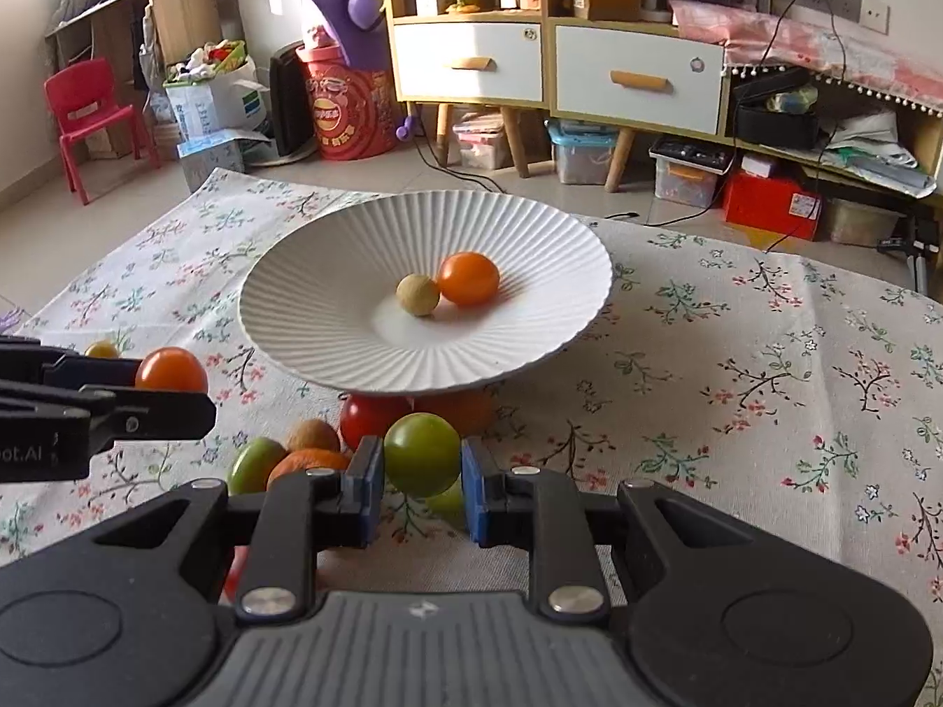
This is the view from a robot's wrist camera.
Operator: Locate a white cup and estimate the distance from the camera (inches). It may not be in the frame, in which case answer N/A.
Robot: N/A
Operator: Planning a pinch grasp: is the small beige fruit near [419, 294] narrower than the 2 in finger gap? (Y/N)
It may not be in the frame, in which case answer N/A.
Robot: Y
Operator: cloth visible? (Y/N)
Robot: Y
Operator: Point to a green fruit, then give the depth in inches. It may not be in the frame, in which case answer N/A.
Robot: [422, 455], 5.3 in
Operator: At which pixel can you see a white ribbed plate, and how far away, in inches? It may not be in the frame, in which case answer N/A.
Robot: [314, 343], 10.6 in
